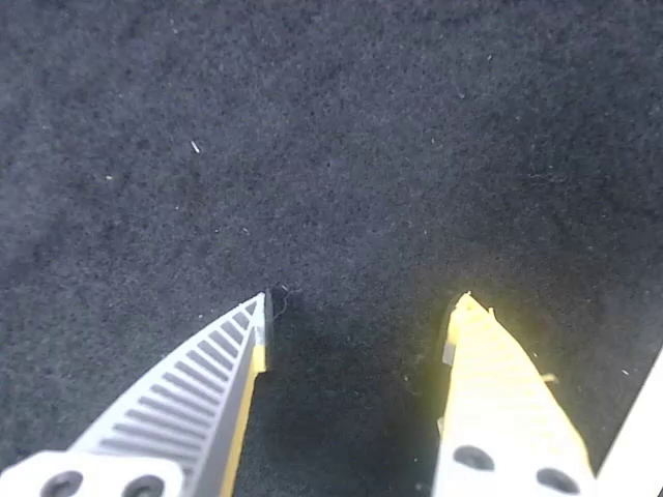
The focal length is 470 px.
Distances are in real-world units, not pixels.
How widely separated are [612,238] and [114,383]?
0.143m

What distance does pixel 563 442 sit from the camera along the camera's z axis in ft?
0.254

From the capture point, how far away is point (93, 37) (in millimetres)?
114

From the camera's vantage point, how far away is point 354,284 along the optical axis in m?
0.128

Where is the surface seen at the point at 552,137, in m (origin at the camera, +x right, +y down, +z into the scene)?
(0.060, -0.030, 0.128)

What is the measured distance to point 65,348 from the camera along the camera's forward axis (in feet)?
0.407

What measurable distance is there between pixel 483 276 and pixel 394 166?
4.0 centimetres

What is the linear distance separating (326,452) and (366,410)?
1.7 cm

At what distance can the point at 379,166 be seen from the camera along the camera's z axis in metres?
0.125

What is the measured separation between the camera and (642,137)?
0.130 metres

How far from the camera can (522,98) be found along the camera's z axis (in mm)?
126

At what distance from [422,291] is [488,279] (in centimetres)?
1.9

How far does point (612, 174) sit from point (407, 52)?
6.6 cm

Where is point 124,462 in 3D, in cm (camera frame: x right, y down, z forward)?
(-3.0, 3.2, 6.9)

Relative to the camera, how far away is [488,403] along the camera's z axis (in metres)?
0.086

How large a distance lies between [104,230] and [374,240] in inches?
2.78

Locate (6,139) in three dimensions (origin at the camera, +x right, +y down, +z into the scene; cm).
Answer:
(-8.0, -2.7, 11.6)

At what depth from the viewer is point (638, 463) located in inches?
5.55
